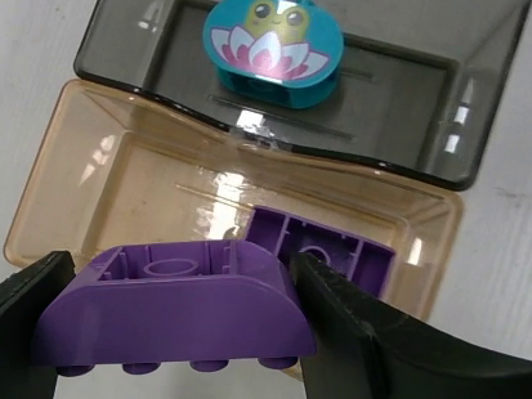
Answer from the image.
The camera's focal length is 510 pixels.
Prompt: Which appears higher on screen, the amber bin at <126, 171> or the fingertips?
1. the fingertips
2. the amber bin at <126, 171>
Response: 2

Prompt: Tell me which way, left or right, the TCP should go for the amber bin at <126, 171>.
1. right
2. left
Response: 2

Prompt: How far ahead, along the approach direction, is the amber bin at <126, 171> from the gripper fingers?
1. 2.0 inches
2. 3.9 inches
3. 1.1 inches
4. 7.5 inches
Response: 2

